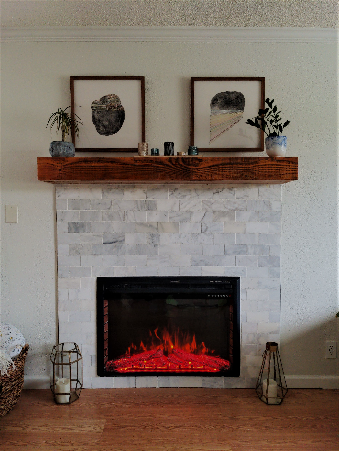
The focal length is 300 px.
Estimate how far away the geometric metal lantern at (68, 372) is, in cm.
195.2
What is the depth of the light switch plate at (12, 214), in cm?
198.9
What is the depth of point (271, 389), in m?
1.84
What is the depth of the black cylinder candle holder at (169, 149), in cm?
181.8
